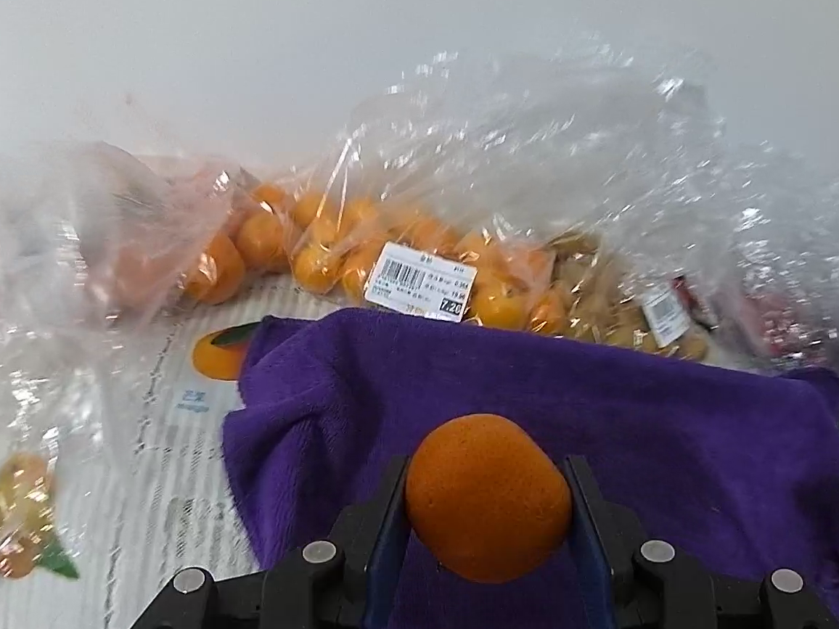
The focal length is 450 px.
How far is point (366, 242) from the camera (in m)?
0.25
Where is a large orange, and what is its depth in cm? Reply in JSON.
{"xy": [488, 503], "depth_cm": 9.4}
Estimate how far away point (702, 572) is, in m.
0.07
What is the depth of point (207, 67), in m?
0.22
